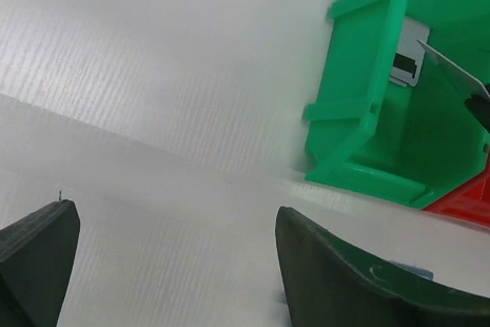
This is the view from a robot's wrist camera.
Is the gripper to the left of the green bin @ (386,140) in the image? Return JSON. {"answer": true}
